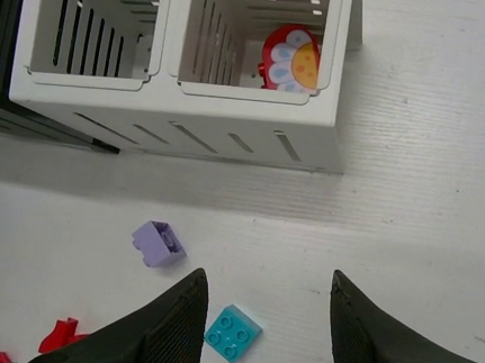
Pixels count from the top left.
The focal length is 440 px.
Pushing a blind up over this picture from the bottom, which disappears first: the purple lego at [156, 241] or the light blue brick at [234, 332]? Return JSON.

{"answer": "the light blue brick"}

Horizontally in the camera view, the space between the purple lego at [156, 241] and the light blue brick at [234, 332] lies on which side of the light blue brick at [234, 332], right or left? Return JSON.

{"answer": "left"}

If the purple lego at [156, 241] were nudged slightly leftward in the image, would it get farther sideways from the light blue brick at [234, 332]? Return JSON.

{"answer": "yes"}

